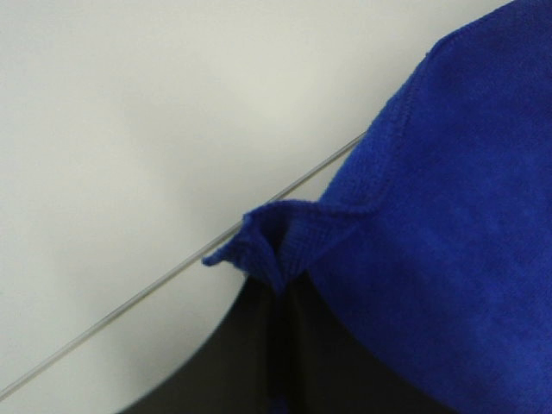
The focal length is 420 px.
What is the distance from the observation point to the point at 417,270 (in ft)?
0.549

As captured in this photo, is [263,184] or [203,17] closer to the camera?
[263,184]

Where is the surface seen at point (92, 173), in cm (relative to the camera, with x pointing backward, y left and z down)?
(-25.7, 10.9, -0.9)

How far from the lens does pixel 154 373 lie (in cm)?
20.4

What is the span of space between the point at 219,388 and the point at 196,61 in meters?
0.256

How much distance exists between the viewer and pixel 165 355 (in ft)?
0.681

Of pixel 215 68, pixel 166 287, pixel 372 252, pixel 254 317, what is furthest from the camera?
pixel 215 68

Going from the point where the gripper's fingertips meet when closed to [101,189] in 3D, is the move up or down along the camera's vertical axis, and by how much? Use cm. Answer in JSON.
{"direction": "up", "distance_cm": 3.1}

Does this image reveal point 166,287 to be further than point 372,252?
Yes

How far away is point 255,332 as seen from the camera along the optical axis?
0.084 m

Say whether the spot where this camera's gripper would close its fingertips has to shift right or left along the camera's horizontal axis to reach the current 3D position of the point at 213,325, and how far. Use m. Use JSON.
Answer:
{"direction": "left", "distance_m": 0.030}

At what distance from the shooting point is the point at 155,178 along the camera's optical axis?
0.251 m

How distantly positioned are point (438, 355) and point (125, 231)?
0.168 metres

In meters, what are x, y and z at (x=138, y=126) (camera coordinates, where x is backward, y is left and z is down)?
(-0.269, 0.086, -0.039)

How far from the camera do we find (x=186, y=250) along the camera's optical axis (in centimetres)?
23.0

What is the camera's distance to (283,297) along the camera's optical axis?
0.105 meters

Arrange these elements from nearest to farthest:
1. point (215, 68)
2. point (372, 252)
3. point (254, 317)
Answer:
point (254, 317) < point (372, 252) < point (215, 68)

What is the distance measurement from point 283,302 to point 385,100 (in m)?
0.188

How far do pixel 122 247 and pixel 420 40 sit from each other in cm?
22.5

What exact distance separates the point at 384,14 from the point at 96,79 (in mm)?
201

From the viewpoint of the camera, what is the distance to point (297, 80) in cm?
27.4

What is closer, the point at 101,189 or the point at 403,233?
the point at 403,233

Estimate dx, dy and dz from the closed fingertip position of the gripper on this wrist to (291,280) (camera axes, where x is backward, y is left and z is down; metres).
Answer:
(0.013, -0.004, -0.008)

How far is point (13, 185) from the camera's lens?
25.9cm

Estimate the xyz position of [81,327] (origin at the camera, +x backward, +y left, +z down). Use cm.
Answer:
(-21.7, 9.7, 7.0)

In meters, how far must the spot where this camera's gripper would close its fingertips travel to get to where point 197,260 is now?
0.115

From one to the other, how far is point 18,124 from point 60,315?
0.441ft
